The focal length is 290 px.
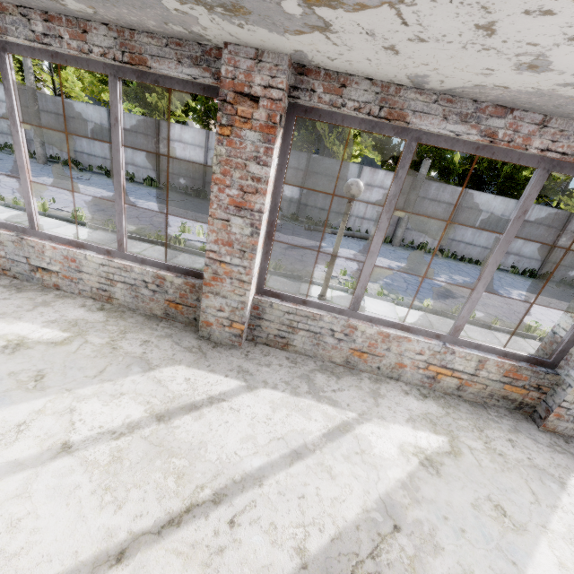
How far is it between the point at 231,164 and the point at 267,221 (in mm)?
760

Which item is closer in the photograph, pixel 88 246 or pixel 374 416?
pixel 374 416

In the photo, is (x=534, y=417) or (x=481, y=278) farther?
(x=534, y=417)

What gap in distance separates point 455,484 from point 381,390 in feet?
3.81

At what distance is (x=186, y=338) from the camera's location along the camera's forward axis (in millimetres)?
3795

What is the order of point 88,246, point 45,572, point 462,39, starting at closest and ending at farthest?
1. point 462,39
2. point 45,572
3. point 88,246

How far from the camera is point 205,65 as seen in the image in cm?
278

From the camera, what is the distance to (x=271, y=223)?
3412mm

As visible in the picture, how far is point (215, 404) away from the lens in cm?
297

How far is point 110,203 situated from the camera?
12797mm

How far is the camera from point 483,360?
3.57 m

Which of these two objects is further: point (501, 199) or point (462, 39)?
point (501, 199)

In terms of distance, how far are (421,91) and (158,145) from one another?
18454 mm

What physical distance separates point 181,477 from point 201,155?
1820 cm

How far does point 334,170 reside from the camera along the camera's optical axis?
1647cm

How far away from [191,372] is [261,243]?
169 cm

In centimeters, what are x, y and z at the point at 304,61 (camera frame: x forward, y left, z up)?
(257, -16, 202)

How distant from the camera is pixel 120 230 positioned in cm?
376

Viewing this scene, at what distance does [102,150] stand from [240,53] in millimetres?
20135

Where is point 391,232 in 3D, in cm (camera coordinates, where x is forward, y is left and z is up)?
(1734, -631, 328)

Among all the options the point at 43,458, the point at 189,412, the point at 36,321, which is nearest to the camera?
the point at 43,458

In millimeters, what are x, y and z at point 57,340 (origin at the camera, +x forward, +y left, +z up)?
(3312, 2645, -616)

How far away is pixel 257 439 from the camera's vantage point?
8.90 feet
